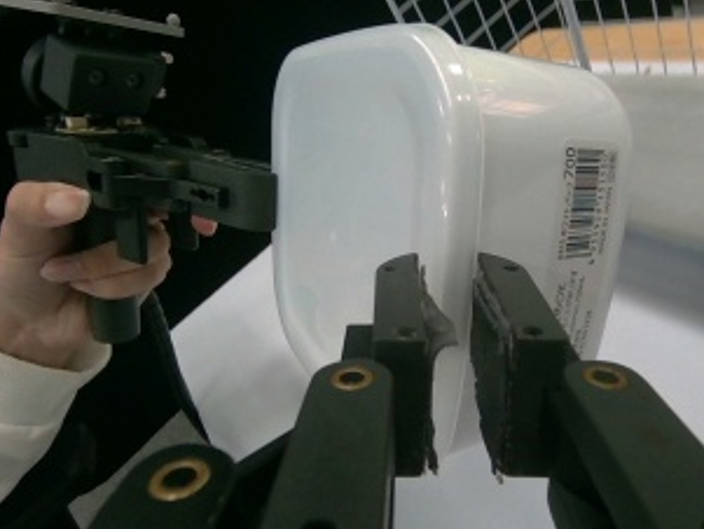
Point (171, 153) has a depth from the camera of 9.3 inches.
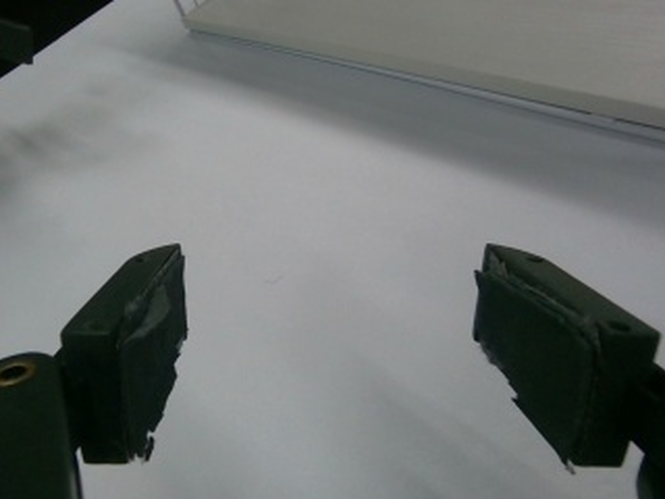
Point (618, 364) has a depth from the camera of 2.8 inches.
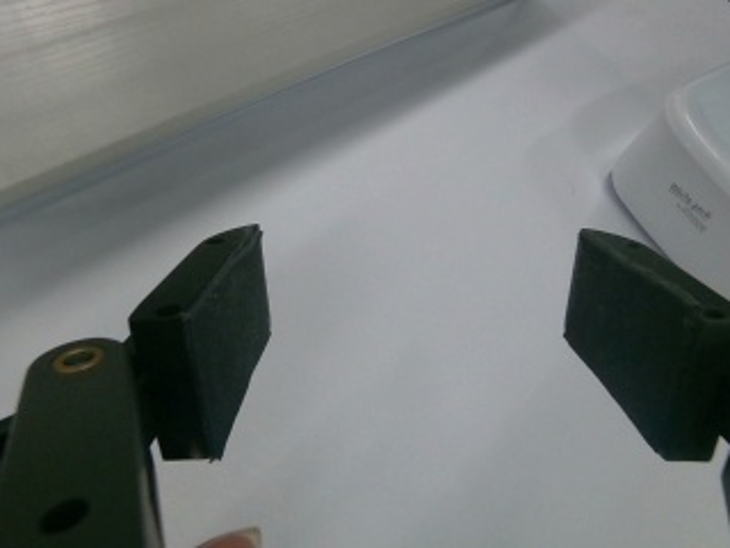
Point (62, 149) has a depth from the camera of 8.5 inches.
